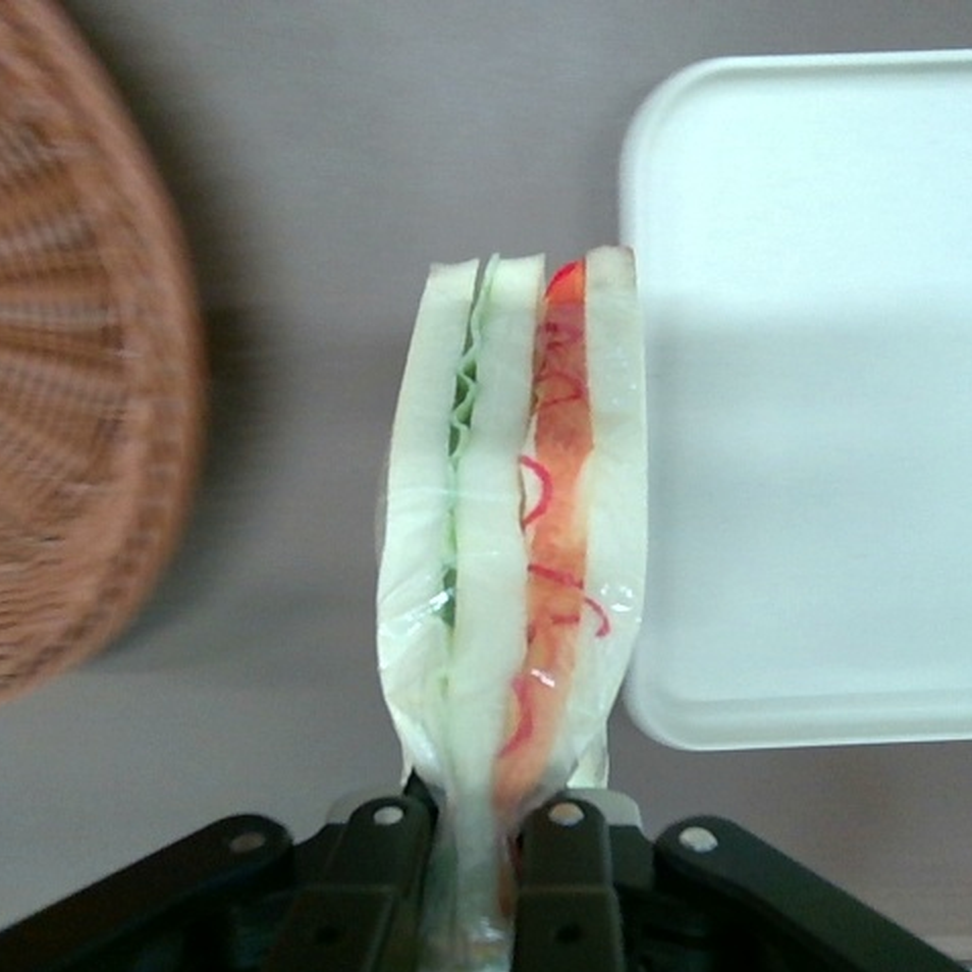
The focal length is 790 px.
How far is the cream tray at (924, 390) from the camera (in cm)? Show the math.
True size ~ 27.1 cm
Opposite edges: (911, 53), (920, 740)
Size in the image = sqrt((920 - 911)**2 + (740 - 53)**2) = 687 px
Depth = focal length * true size / size in the image = 790 * 27.1 / 687 = 31.2 cm
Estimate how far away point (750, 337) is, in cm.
28.7
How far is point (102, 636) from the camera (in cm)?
26.9
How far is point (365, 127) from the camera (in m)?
0.26
